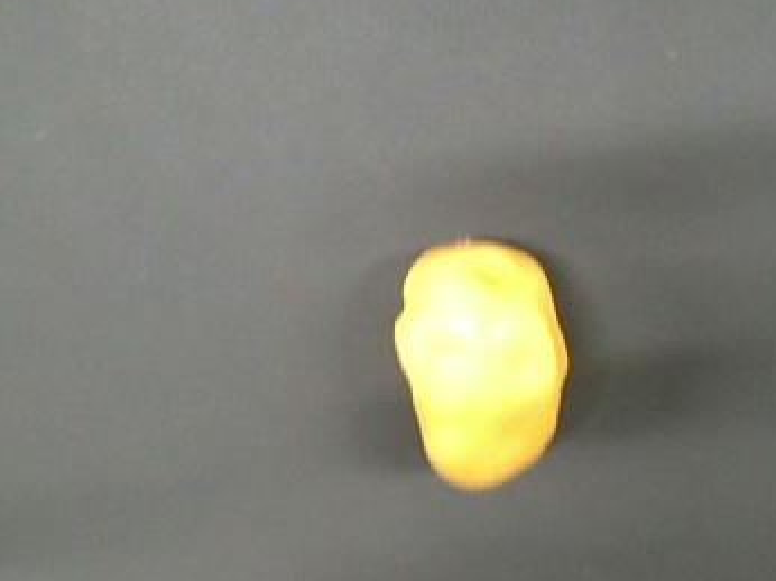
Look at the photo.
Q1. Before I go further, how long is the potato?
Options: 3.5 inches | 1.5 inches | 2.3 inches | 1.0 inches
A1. 3.5 inches

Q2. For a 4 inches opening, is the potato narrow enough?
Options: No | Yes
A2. Yes

